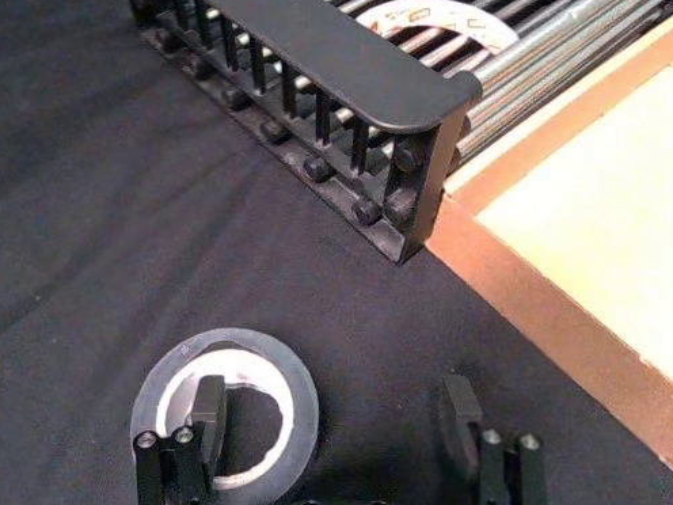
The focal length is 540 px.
Find the distance between the spot at (144, 201) and the camera. Use cm. Round it. Answer in JSON.
=> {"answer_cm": 24}
Find the distance between the spot at (585, 209) and the camera. Use cm. Round it. Answer in JSON.
=> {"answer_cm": 24}
Find the distance between the spot at (314, 417) and the camera. Use cm. Round it. Answer in JSON.
=> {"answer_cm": 17}
